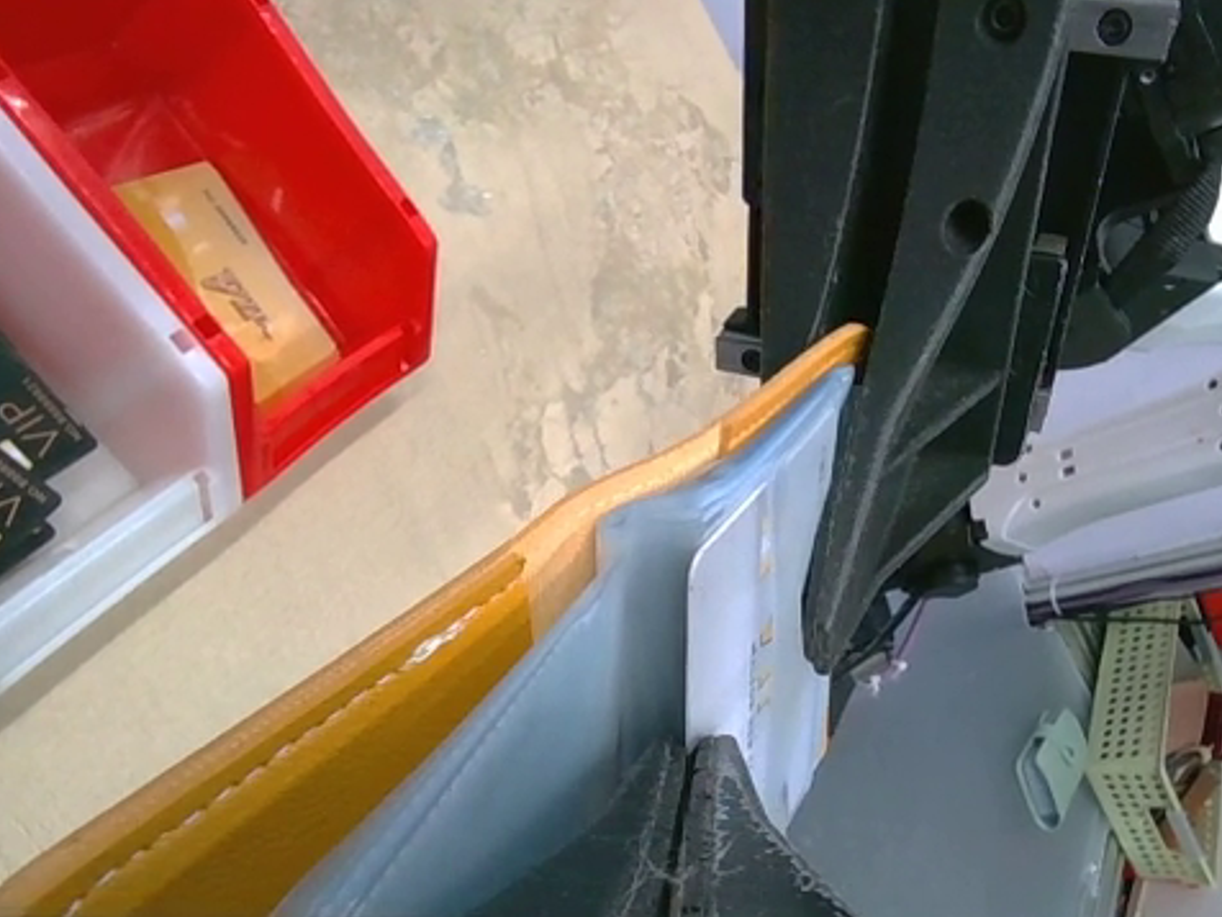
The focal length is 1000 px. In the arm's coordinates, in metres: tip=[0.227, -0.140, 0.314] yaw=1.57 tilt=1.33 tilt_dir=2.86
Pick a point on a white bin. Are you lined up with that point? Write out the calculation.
White bin: at (78, 579)
Where the gripper would land, going straight down: (38, 878)
Error right in the picture ≈ -0.022 m (measured in the arm's xy plane; from this camera angle, the point appears right of the landing spot)
Error up in the picture ≈ 0.090 m
Picture right, in the arm's axes = (cos(yaw), sin(yaw)) = (cos(1.57), sin(1.57)) = (0.001, 1.000)
Picture up, in the arm's axes = (-sin(yaw), cos(yaw)) = (-1.000, 0.001)
Move = error right * picture right + error up * picture up = -0.022 * (0.001, 1.000) + 0.090 * (-1.000, 0.001) = (-0.090, -0.022) m
Target = tip + move = (0.227, -0.140) + (-0.090, -0.022) = (0.137, -0.162) m
Length of the move = sqrt((-0.090)^2 + (-0.022)^2) = 0.093 m
Lined up (within 0.02 m)? 0.093 >= 0.02, so no
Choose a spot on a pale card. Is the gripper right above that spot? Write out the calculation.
Pale card: at (753, 610)
Where the gripper would land, going straight down: (38, 878)
Error right in the picture ≈ -0.002 m
Error up in the picture ≈ 0.020 m
Picture right, in the arm's axes = (cos(yaw), sin(yaw)) = (cos(1.57), sin(1.57)) = (0.001, 1.000)
Picture up, in the arm's axes = (-sin(yaw), cos(yaw)) = (-1.000, 0.001)
Move = error right * picture right + error up * picture up = -0.002 * (0.001, 1.000) + 0.020 * (-1.000, 0.001) = (-0.020, -0.002) m
Target = tip + move = (0.227, -0.140) + (-0.020, -0.002) = (0.207, -0.142) m
Length of the move = sqrt((-0.020)^2 + (-0.002)^2) = 0.02010 m
Lined up (within 0.02 m)? 0.02010 >= 0.02, so no
